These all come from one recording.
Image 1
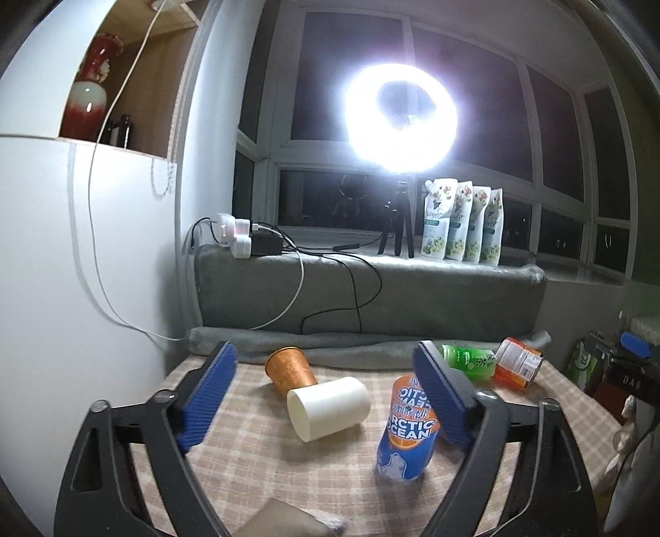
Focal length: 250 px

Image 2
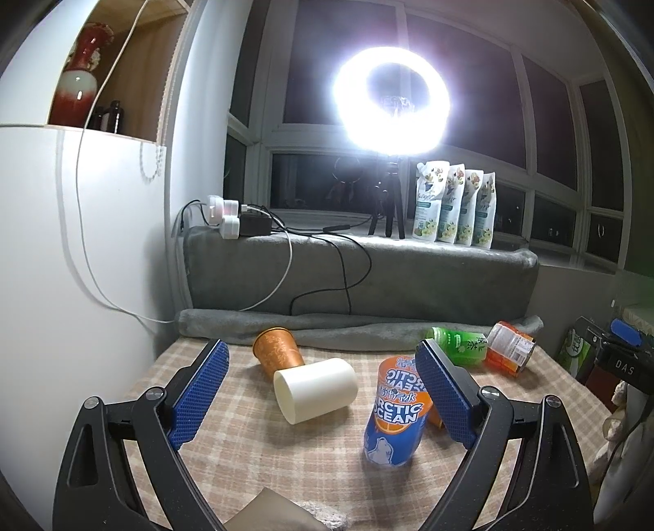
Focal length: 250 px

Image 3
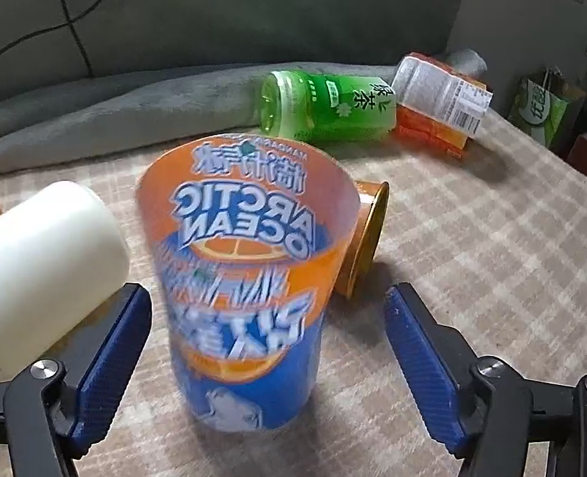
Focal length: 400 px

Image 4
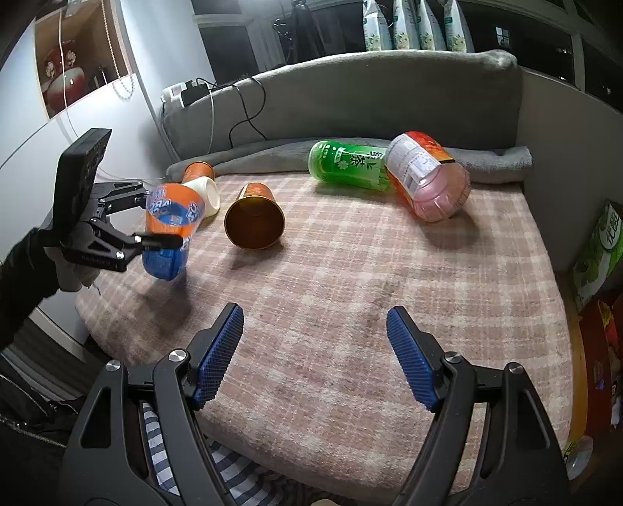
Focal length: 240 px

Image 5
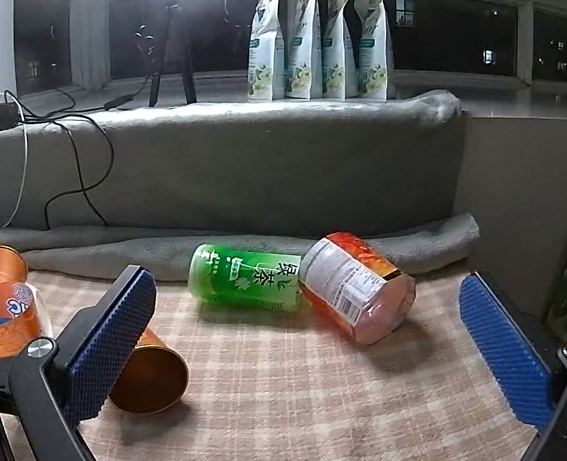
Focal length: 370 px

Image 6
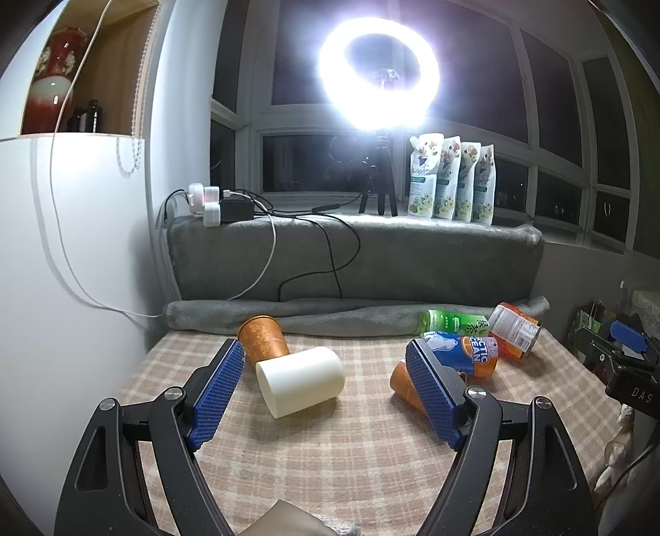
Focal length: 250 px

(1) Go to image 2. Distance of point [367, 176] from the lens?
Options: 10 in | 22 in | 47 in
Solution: 47 in
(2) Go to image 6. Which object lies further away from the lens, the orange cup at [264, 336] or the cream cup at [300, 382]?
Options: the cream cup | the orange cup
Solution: the orange cup
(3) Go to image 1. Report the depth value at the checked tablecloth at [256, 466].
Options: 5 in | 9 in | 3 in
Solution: 9 in
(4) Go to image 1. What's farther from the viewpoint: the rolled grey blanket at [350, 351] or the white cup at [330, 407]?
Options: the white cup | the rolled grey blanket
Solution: the rolled grey blanket
